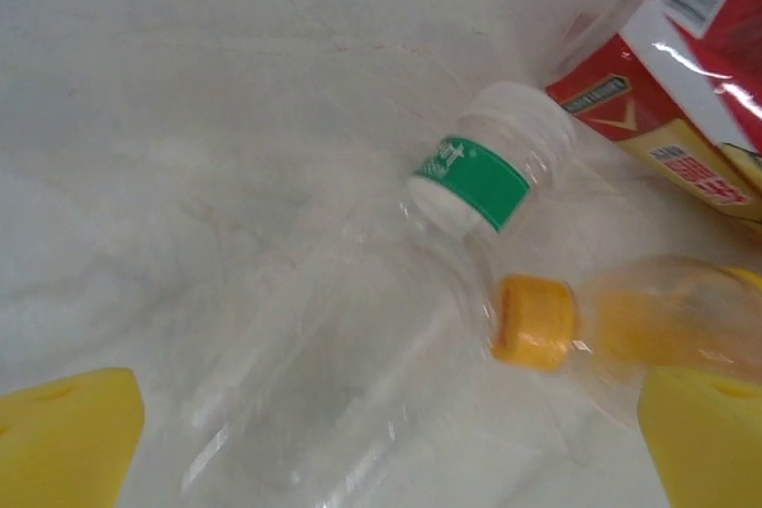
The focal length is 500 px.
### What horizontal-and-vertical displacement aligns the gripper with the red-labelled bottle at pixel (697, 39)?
95 mm to the right; 52 mm up.

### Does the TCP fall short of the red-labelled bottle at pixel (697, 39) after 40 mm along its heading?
Yes.

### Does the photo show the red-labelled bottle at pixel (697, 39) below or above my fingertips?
Above.

